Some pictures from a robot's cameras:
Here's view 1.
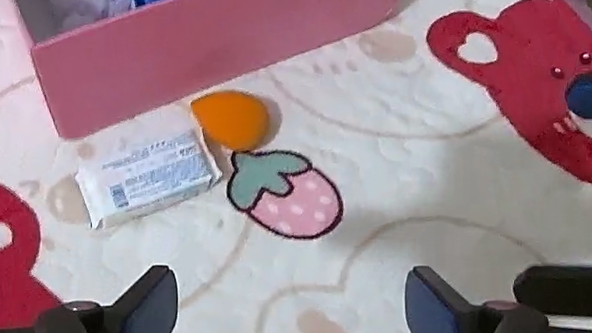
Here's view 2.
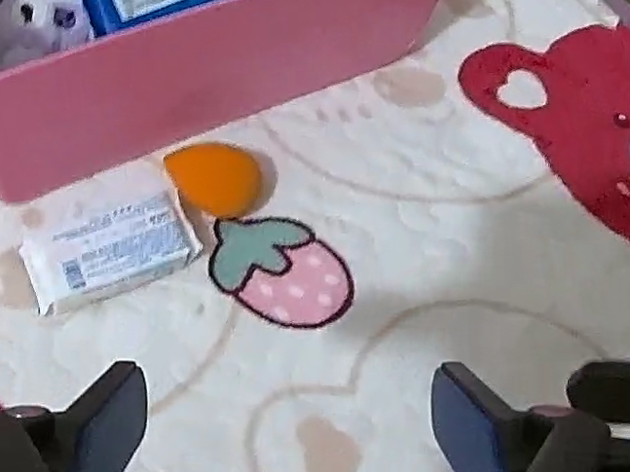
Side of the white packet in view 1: left.
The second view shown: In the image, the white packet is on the left.
